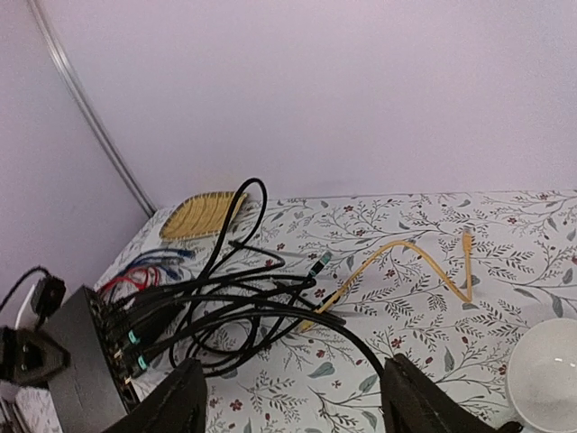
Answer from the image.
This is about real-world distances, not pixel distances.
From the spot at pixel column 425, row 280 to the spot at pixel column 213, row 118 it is 50.3 cm.
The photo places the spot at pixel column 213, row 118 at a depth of 60.7 cm.
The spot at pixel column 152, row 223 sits 84.1 cm from the camera.
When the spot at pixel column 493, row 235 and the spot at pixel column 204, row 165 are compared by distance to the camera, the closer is the spot at pixel column 493, row 235.
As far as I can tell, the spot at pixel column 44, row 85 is 58.8 cm from the camera.
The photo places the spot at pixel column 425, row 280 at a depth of 39.1 cm.
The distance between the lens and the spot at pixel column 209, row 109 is 59.4 cm.
